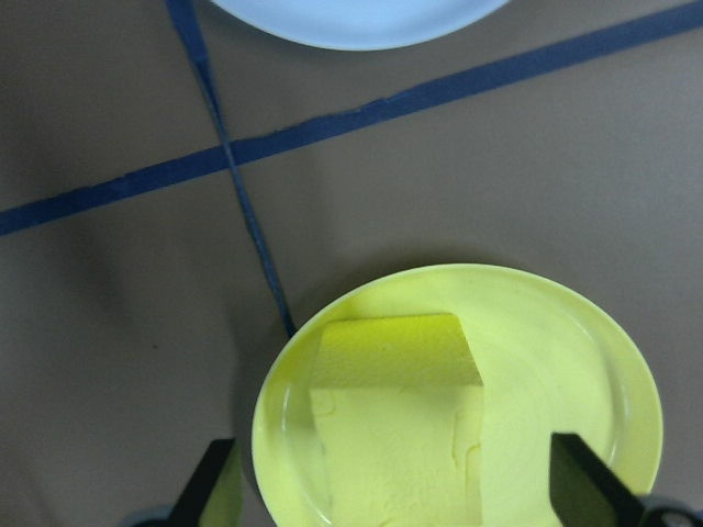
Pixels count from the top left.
Q: I want to know how far the yellow plate seen at (572, 373) is from the camera. Reply in plain English.
A: Estimated at 23.9 centimetres.
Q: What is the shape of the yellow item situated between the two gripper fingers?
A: The item has the shape of a rectangular block.
Q: Which sits further from the lens, the spot at (677, 22) or the spot at (9, 452)? Reply in plain English.
A: The spot at (9, 452) is the farther one.
Q: how far the yellow plate seen at (572, 373) from the spot at (310, 472)
Reply in plain English.
A: Somewhere around 13.8 centimetres.
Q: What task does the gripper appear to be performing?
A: Picking up or placing a yellow block
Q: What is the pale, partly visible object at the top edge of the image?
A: The object at the top edge appears to be a plate.
